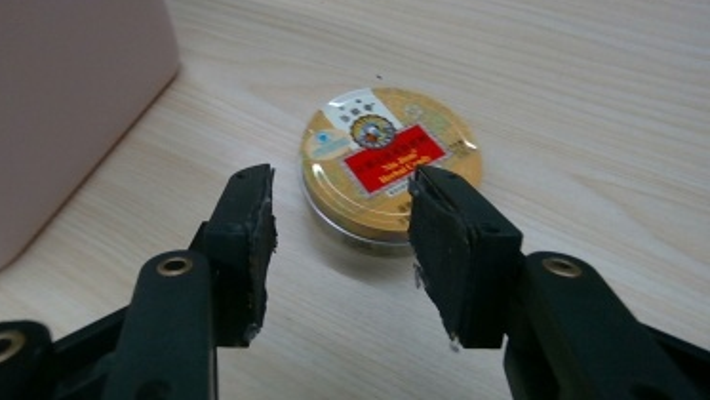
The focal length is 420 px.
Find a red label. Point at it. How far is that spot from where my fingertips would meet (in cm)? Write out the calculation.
Where the fingertips would meet: pixel (338, 195), depth ≈ 11.2 cm
Red label: pixel (391, 164), depth ≈ 15.7 cm
Ahead = object depth - fingertip depth = 15.7 - 11.2 = 4.5 cm
Right of the fingertips ≈ 2.4 cm
Down from the fingertips ≈ -0.9 cm
Straight-line distance = √(ahead² + right² + down²) = √(4.5² + 2.4² + (-0.9)²) = 5.2 cm
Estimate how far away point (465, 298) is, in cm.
7.3
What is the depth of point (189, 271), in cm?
6.7
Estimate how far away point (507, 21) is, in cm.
24.3
